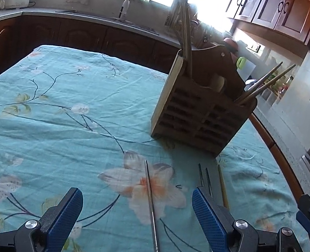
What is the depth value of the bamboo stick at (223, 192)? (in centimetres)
roughly 25.6 cm
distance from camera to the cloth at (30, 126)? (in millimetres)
roughly 201 mm
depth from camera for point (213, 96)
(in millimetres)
roughly 252 mm
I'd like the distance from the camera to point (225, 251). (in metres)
roughly 0.062 m
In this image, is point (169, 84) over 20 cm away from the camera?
yes
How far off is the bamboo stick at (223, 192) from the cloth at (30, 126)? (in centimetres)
roughly 31.1 cm
